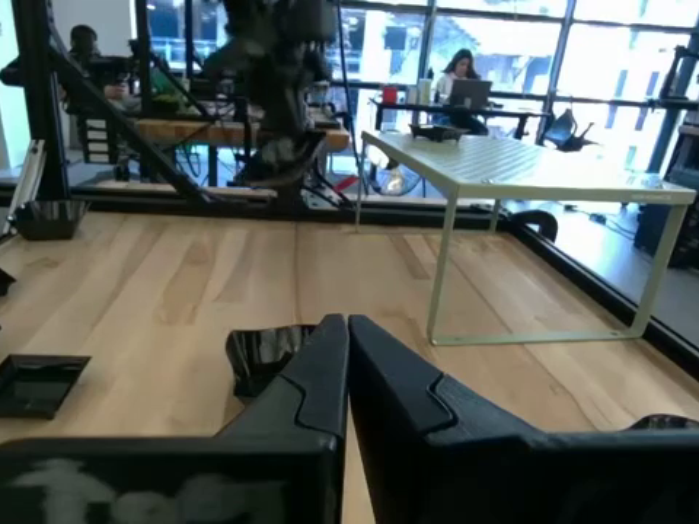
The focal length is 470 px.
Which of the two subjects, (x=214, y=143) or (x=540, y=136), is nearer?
(x=214, y=143)

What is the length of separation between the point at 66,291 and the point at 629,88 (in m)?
4.742

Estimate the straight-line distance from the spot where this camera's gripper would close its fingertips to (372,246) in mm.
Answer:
567

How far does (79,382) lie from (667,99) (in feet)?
14.936

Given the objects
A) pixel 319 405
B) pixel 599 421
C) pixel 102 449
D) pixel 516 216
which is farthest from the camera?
pixel 516 216

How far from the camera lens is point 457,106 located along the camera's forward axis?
160.68 inches

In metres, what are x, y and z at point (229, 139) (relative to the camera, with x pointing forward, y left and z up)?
(1.668, 0.434, 0.443)

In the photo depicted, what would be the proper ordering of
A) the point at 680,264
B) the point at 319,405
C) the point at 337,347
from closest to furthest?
1. the point at 319,405
2. the point at 337,347
3. the point at 680,264

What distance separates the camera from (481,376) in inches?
16.09

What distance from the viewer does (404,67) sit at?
13.223 ft

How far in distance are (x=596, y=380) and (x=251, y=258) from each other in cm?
39.3

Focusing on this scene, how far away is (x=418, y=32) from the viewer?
3939 millimetres

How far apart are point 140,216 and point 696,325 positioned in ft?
9.214

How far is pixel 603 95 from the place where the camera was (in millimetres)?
4140

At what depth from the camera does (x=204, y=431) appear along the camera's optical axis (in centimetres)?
31.3

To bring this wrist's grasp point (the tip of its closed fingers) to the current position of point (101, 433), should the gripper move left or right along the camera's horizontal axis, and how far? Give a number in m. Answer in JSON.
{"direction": "left", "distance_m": 0.166}

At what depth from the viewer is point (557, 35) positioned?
398.5cm

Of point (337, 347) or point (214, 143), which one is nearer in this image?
point (337, 347)

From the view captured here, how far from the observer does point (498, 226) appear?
0.804 metres

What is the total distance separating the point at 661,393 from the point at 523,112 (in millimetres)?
4193

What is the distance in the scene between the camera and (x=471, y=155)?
535 mm

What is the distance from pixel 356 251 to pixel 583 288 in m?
0.285

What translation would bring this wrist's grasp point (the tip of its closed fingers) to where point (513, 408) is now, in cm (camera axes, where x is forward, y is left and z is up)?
(26.2, -12.3, -9.4)

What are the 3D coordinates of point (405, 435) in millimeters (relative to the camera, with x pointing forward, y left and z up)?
(66, -8, -24)

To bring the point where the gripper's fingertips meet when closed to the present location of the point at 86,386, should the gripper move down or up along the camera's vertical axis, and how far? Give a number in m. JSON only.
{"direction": "down", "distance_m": 0.075}

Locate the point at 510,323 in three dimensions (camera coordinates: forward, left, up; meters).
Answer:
(0.500, -0.164, -0.063)
